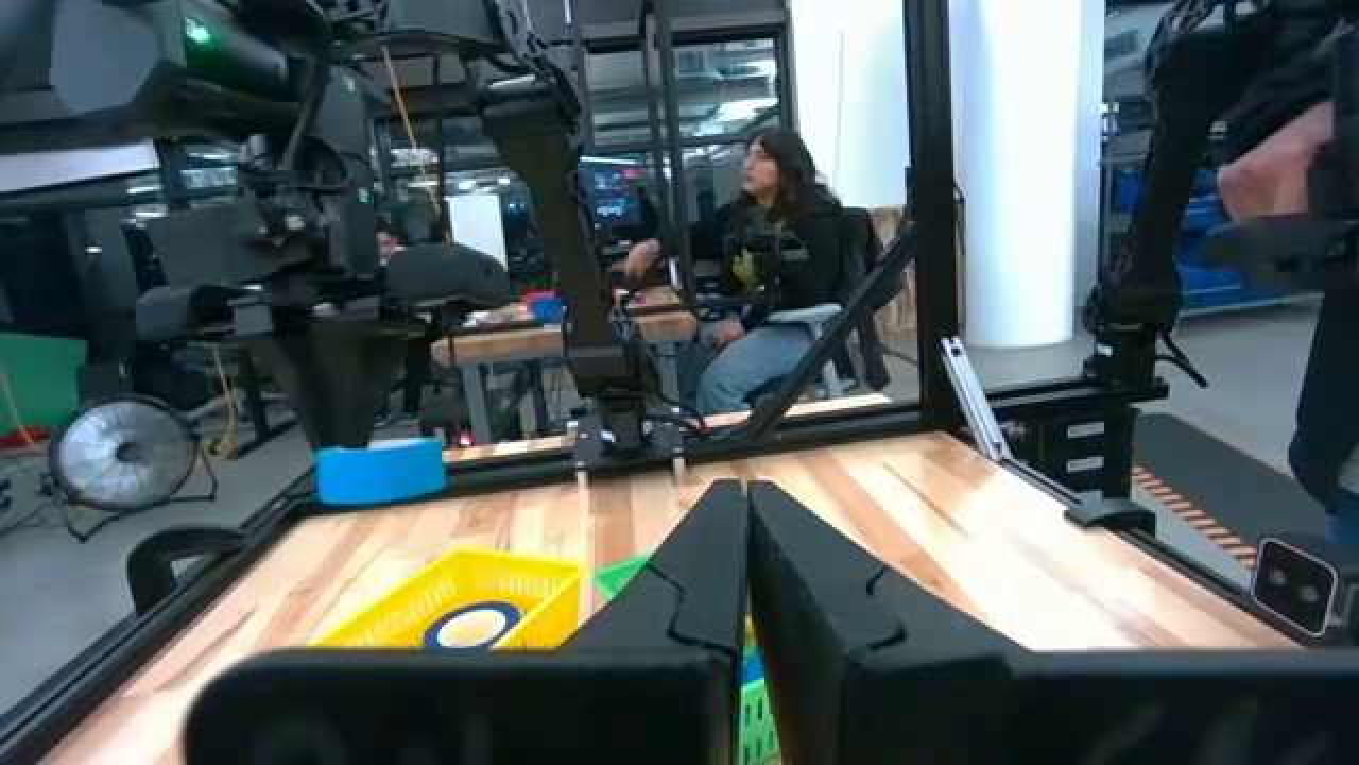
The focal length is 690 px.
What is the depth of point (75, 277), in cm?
402.1
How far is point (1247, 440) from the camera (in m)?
2.746
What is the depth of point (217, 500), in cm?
339.5
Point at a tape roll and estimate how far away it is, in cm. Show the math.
Location: (379, 474)
Endpoints: (378, 441), (383, 502)
Size in the image = sqrt((383 - 378)^2 + (502 - 441)^2) = 61 px
Physical size ≈ 3.1 cm
Depth = focal length * physical size / size in the image = 690 * 3.1 / 61 = 35.1 cm
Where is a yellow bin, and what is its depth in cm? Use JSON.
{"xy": [470, 576], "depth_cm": 48.0}
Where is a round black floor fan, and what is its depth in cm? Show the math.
Location: (124, 453)
Endpoints: (106, 398), (143, 509)
Size in the image = sqrt((143 - 106)^2 + (509 - 398)^2) = 117 px
Physical size ≈ 54.5 cm
Depth = focal length * physical size / size in the image = 690 * 54.5 / 117 = 321.4 cm
